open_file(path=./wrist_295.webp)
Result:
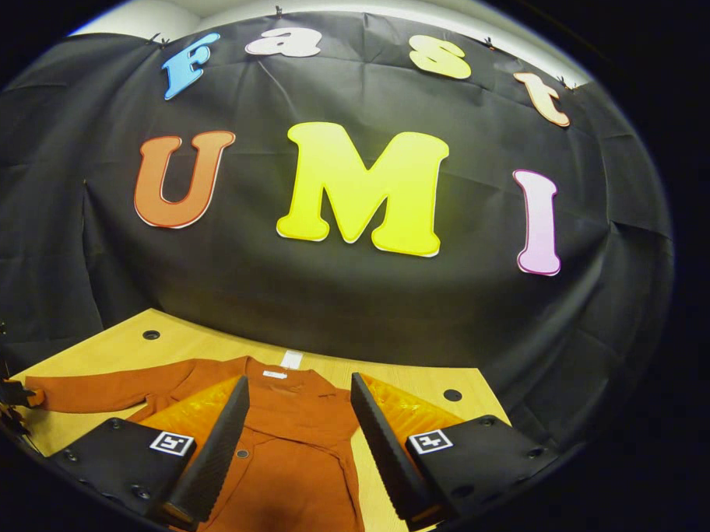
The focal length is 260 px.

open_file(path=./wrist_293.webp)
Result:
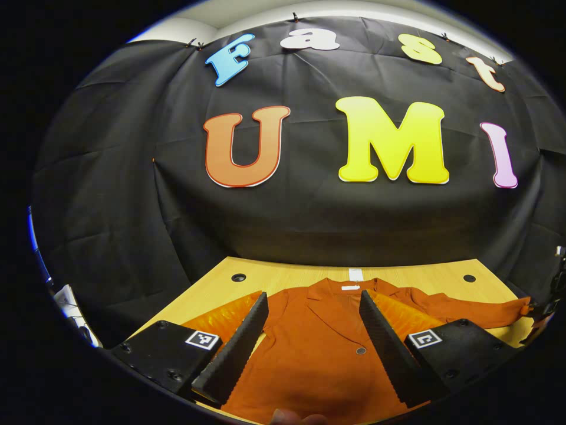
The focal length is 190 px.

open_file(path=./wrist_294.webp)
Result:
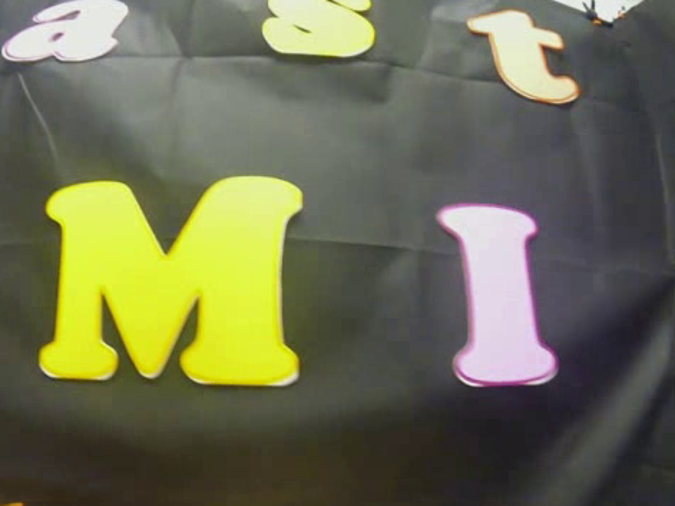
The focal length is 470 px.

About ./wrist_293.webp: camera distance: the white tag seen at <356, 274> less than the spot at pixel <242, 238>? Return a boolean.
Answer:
True
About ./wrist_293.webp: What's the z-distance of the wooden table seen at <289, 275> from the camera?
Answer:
About 654 mm.
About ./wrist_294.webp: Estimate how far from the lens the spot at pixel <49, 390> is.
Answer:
It's 493 mm away.
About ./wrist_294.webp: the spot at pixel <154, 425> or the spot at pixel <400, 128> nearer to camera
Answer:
the spot at pixel <154, 425>
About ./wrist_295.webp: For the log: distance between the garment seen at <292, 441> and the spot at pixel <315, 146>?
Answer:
Roughly 655 mm in a straight line.
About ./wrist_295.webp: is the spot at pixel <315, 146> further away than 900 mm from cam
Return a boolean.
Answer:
False
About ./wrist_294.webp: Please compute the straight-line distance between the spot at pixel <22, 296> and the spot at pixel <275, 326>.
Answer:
My estimate is 358 mm.
